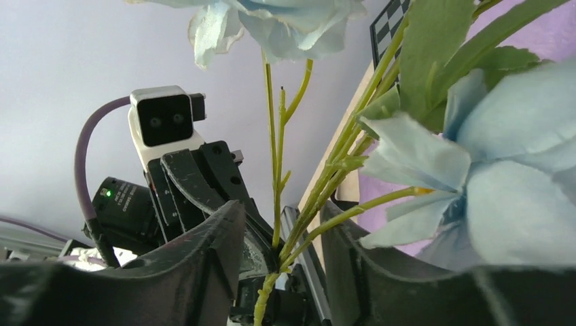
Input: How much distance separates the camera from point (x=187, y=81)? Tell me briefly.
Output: Somewhere near 64 cm.
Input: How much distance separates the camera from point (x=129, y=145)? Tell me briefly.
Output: Somewhere near 67 cm.
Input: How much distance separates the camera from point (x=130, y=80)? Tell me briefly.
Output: Somewhere near 61 cm.
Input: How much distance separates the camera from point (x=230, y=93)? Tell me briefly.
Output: Somewhere near 67 cm.
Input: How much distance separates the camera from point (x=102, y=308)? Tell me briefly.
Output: Somewhere near 4 cm.
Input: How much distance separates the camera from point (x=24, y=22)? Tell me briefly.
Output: Somewhere near 53 cm.
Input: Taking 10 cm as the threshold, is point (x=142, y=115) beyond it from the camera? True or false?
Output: true
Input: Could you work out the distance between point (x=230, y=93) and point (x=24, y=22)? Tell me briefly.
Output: My estimate is 39 cm.
